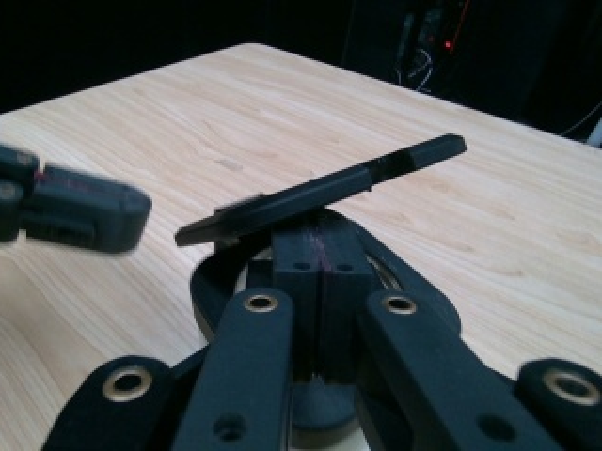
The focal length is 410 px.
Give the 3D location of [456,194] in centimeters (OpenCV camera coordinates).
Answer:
(12.4, -2.5, 33.8)

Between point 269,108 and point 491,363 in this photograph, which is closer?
point 491,363

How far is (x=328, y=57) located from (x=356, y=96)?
3.351 ft

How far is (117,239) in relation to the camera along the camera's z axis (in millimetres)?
148

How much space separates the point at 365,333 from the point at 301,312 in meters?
0.01

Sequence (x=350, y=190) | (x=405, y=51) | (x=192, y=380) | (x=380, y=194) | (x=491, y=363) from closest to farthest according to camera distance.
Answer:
1. (x=192, y=380)
2. (x=350, y=190)
3. (x=491, y=363)
4. (x=380, y=194)
5. (x=405, y=51)

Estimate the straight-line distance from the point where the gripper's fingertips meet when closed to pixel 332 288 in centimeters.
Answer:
3.5

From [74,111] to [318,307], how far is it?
0.41m

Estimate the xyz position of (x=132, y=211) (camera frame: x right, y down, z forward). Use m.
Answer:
(-0.062, -0.005, 0.146)

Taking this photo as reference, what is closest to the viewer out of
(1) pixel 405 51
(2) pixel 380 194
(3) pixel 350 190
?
(3) pixel 350 190

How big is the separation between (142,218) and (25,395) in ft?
0.36

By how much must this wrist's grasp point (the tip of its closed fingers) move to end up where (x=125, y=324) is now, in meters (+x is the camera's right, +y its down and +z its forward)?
(-0.096, 0.047, 0.101)

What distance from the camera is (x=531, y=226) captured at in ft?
1.03

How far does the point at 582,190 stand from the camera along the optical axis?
359 mm

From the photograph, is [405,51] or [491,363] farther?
[405,51]

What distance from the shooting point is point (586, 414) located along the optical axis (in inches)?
2.12

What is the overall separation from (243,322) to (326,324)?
0.78 inches

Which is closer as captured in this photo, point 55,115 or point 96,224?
point 96,224

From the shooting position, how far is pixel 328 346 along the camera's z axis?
8.1 centimetres

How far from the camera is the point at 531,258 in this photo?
11.26 inches

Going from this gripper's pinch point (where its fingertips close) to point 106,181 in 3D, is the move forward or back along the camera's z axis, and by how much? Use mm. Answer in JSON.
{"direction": "forward", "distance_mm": 38}

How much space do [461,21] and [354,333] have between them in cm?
178.6

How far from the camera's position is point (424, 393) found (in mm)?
54

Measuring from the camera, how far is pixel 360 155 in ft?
1.23

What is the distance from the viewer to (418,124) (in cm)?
43.4

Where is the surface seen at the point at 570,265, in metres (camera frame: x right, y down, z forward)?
(0.179, 0.027, 0.284)

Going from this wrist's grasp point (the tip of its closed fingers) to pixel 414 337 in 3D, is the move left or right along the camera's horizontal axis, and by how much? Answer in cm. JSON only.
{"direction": "right", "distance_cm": 1.7}
